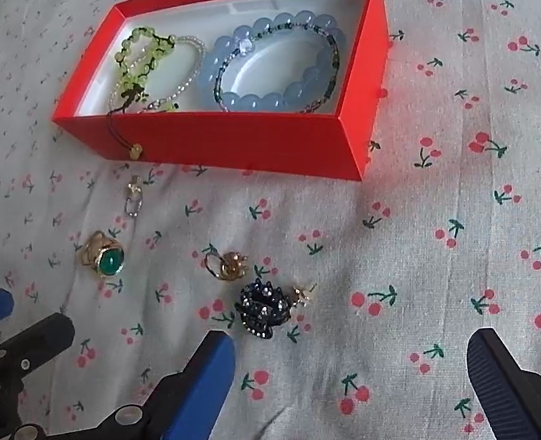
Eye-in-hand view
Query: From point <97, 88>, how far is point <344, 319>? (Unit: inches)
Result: Straight line: 7.9 inches.
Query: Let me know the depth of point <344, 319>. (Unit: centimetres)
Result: I'd say 16.0 centimetres.
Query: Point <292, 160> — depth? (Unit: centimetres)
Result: Close to 18.0 centimetres.
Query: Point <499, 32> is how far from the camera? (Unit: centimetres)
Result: 17.6 centimetres.
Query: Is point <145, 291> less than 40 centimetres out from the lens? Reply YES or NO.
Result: YES
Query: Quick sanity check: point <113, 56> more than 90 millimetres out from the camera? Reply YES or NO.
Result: YES
